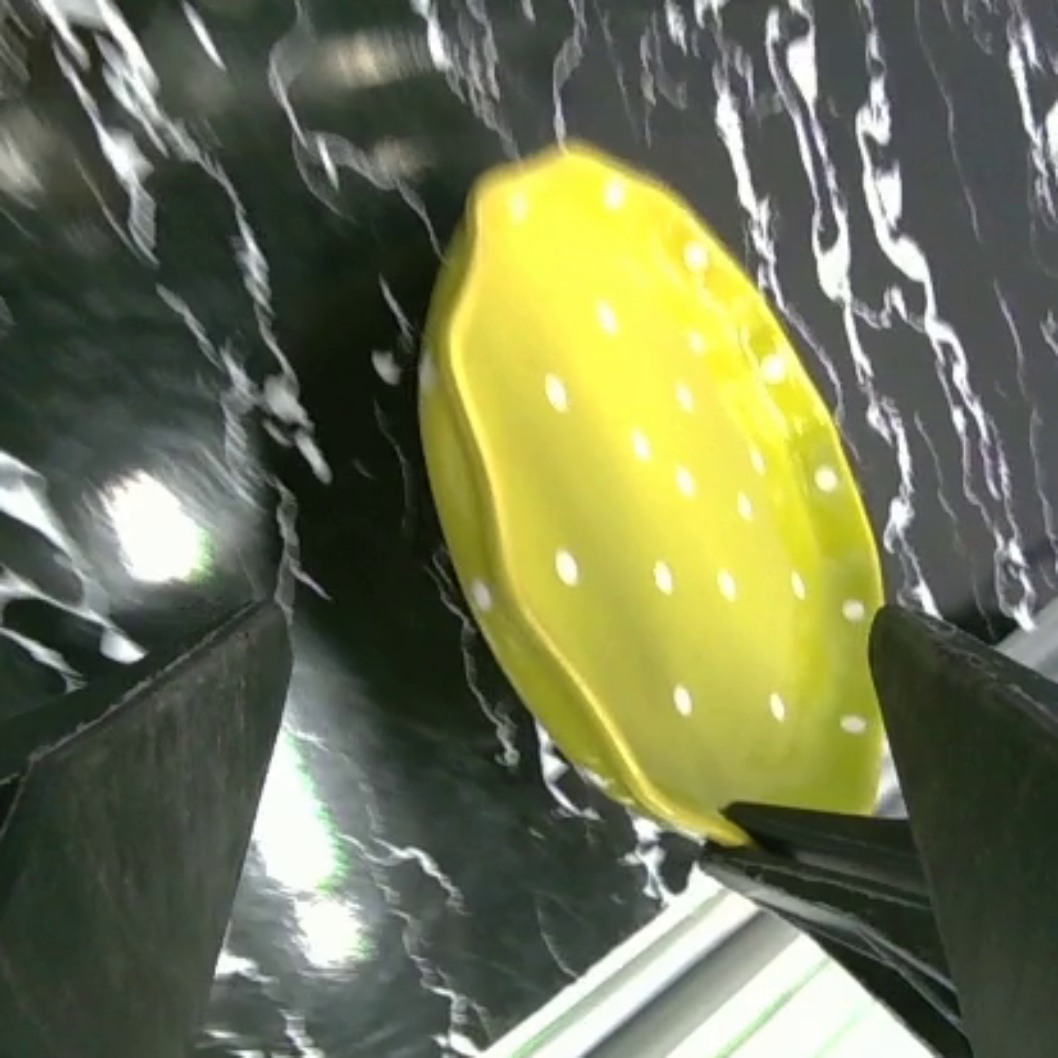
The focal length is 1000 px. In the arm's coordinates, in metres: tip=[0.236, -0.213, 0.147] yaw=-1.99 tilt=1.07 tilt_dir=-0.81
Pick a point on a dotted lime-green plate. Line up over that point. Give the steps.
Dotted lime-green plate: at (654, 518)
Spot straight below the gripper: (293, 600)
Gap right in the image ≈ 0.076 m
Gap up in the image ≈ 0.022 m
Image right, in the arm's axes = (cos(yaw), sin(yaw)) = (cos(-1.99), sin(-1.99)) = (-0.407, -0.913)
Image up, in the arm's axes = (-sin(yaw), cos(yaw)) = (0.913, -0.407)
Move = gap right × image right + gap up × image up = 0.076 × (-0.407, -0.913) + 0.022 × (0.913, -0.407) = (-0.011, -0.078) m
Target = tip + move = (0.236, -0.213) + (-0.011, -0.078) = (0.225, -0.291) m
Distance to move = √((-0.011)² + (-0.078)²) = 0.079 m
Lined up already (within 0.02 m)? 0.079 ≥ 0.02, so no
